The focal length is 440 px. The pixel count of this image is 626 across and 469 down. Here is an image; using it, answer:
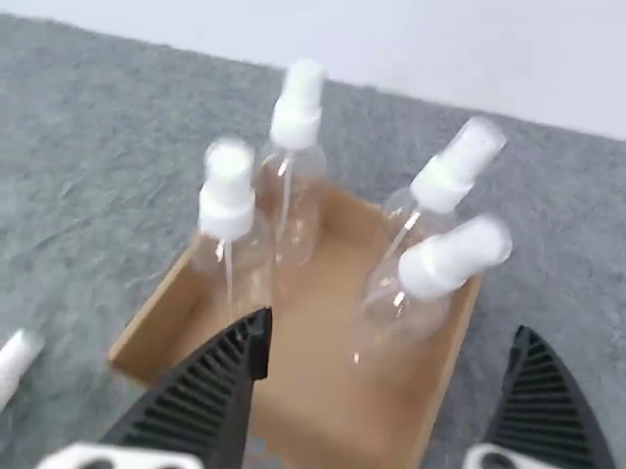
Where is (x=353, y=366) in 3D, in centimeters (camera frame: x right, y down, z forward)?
(3.3, 10.0, 32.9)

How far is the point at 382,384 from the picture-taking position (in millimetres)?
323

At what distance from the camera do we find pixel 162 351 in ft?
1.015

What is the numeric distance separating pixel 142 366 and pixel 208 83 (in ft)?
1.017

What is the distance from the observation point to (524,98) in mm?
494

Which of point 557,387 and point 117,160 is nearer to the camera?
point 557,387

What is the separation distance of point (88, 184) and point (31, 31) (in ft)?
0.774

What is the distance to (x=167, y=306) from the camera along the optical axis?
0.965 feet

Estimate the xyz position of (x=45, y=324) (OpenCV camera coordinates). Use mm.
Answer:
(-189, 67, 320)

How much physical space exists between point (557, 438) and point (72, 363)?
1.019 ft

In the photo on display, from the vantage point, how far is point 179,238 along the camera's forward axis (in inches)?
14.53

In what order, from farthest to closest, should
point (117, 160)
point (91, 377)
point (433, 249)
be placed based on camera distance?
point (117, 160) → point (91, 377) → point (433, 249)

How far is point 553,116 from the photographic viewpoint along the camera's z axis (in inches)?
19.95

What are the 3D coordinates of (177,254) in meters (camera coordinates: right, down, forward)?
(-0.106, 0.019, 0.359)

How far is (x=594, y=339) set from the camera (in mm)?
360

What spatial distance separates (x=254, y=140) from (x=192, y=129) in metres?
0.065

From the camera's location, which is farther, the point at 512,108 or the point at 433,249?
the point at 512,108

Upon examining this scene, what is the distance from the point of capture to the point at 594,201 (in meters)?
0.430

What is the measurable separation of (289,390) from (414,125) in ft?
1.011

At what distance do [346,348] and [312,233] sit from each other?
0.092 m

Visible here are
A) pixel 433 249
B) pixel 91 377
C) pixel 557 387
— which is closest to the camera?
pixel 557 387

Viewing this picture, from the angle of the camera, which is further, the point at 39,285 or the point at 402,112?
the point at 402,112

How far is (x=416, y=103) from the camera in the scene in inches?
19.75
